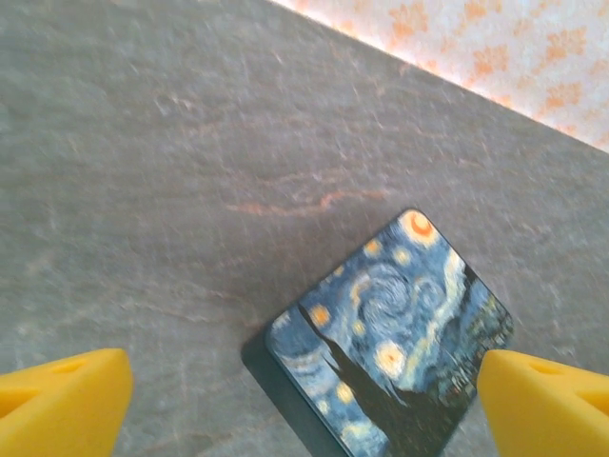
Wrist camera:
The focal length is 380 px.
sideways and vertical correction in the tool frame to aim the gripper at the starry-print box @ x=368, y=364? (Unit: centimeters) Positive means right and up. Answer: (4.0, -10.6)
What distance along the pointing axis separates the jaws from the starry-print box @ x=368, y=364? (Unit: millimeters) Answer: 105
